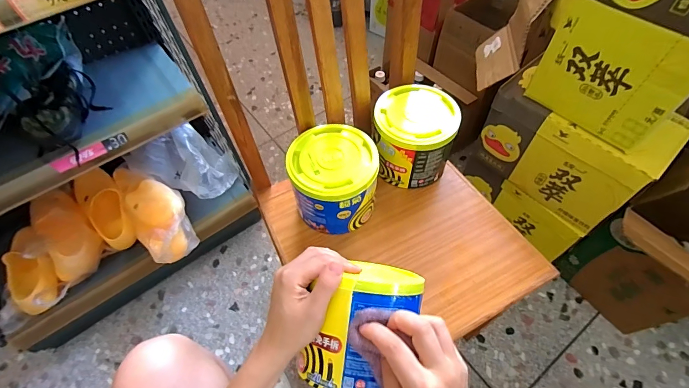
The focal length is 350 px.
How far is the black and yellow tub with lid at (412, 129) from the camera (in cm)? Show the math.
Edge pixels: (416, 83), (416, 188)
Physical size ≈ 18.0 cm
Size in pixels = 188 - 83 = 105 px
Depth = focal length × physical size / size in pixels = 350 × 18.0 / 105 = 60.0 cm
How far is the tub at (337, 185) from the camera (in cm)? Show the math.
Edge pixels: (332, 123), (332, 234)
Physical size ≈ 17.9 cm
Size in pixels = 234 - 123 = 111 px
Depth = focal length × physical size / size in pixels = 350 × 17.9 / 111 = 56.4 cm
